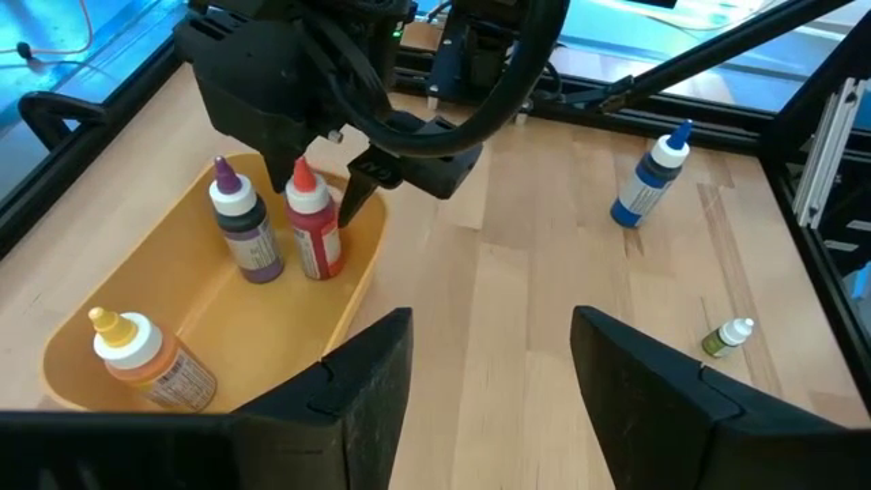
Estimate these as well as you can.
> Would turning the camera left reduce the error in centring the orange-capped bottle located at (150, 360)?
yes
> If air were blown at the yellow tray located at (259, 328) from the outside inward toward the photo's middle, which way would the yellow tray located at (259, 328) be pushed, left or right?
right
